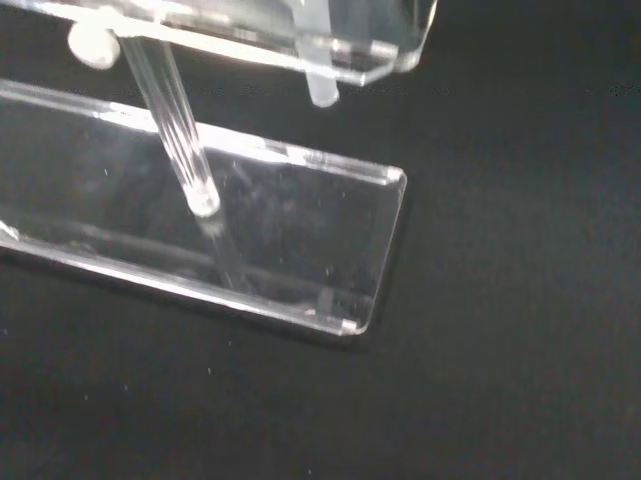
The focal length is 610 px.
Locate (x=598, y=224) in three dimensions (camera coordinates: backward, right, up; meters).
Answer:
(-0.319, 0.142, 0.009)

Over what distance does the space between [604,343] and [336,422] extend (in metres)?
0.13

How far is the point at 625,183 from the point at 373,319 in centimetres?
15.7

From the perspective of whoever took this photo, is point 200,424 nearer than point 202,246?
Yes

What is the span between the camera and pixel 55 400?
0.925ft

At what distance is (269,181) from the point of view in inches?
13.08

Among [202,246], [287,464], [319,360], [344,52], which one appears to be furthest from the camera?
[202,246]

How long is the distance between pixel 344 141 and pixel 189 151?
0.337 ft

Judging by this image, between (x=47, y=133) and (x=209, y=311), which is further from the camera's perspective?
(x=47, y=133)

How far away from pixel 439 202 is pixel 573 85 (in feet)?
0.38

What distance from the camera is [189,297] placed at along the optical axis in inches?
11.95

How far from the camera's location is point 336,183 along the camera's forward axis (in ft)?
1.09

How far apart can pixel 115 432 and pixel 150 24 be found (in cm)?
19.2

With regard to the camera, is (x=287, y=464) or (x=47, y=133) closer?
(x=287, y=464)

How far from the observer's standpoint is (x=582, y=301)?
0.984 ft

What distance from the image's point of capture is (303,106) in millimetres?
359

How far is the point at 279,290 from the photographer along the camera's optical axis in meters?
0.30

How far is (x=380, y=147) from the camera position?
1.129ft

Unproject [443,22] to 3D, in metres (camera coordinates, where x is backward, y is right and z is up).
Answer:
(-0.387, 0.075, 0.138)

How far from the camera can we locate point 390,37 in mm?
142

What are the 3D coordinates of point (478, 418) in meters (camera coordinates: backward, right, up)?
(-0.275, 0.069, -0.080)

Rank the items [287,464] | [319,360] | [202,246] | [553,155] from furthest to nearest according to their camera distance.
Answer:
[553,155] > [202,246] > [319,360] > [287,464]
